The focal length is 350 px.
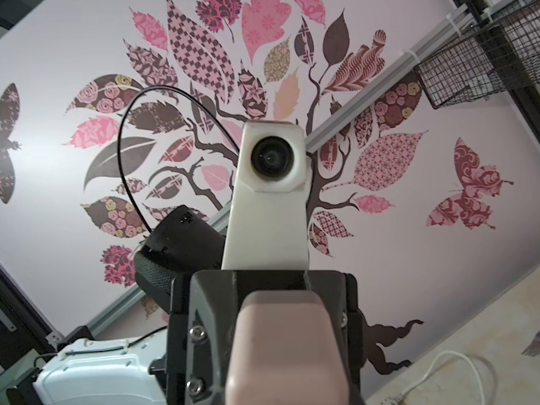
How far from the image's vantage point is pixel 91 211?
0.718 m

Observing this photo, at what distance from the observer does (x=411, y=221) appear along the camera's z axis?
714mm

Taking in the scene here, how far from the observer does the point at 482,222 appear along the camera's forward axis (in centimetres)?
71.0

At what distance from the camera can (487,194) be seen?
70.5 cm

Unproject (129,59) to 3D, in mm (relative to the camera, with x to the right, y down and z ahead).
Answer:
(-265, -254, 685)

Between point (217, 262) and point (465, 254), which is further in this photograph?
point (465, 254)

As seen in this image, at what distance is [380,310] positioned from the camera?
736 mm

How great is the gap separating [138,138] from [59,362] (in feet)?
1.368

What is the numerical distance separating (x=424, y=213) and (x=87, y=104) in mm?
695

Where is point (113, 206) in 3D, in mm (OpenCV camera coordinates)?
(-308, 8, 716)

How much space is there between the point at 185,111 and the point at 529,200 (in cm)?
71.5

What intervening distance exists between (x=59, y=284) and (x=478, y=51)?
0.929 metres

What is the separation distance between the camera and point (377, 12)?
67.0cm

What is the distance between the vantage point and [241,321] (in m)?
0.090

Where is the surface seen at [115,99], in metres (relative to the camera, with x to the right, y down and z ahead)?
(-0.295, -0.184, 0.694)

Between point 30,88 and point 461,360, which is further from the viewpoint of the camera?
point 30,88

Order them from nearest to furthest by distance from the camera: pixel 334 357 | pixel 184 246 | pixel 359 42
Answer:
pixel 334 357 → pixel 184 246 → pixel 359 42

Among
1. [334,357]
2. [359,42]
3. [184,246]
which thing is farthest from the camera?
[359,42]

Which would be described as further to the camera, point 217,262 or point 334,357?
point 217,262

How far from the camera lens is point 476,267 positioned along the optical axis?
2.362 ft

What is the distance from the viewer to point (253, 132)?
0.563ft

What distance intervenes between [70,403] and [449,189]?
697mm

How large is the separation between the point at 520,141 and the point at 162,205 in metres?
0.731
